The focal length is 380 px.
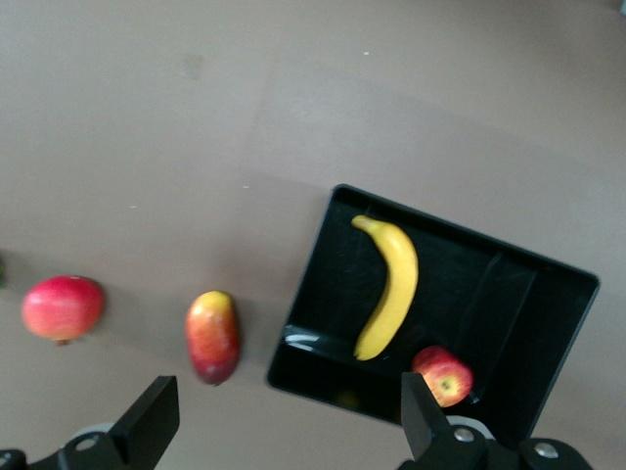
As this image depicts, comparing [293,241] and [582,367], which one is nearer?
[293,241]

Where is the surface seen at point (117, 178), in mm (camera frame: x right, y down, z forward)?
(-250, -76, 476)

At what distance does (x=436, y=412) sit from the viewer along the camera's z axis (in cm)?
11.8

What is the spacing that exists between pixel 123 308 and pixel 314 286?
0.256 metres

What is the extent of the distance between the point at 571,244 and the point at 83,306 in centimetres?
63.1

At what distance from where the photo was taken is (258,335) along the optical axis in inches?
20.27

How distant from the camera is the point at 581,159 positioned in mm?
491

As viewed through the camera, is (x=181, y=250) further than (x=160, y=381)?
Yes

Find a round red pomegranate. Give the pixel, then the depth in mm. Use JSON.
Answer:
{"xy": [64, 306], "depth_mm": 437}

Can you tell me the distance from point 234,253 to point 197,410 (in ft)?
0.763

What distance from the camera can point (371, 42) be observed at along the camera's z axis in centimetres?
46.2

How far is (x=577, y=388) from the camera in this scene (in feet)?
1.779

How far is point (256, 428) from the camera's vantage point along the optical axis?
536 mm

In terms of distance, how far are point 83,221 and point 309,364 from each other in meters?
0.344

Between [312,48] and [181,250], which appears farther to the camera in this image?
[181,250]

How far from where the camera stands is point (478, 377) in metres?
0.536

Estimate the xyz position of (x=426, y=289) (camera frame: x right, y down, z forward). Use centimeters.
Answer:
(15.0, 6.8, 51.3)

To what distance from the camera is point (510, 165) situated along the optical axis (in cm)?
49.0
